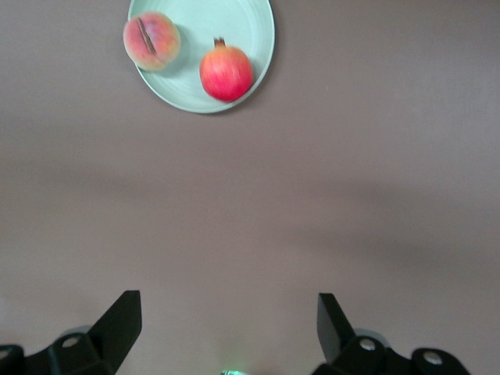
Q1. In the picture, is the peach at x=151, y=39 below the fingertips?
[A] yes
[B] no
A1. [B] no

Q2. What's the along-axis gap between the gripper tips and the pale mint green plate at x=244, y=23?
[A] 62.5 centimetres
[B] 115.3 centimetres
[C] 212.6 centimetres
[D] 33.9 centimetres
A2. [D] 33.9 centimetres

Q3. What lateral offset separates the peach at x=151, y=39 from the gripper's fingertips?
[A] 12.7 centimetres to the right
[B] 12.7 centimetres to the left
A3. [B] 12.7 centimetres to the left

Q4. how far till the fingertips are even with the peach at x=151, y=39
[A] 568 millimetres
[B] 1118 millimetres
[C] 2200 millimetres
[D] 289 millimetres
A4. [D] 289 millimetres

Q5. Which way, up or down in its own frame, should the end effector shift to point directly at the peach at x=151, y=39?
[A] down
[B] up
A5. [B] up

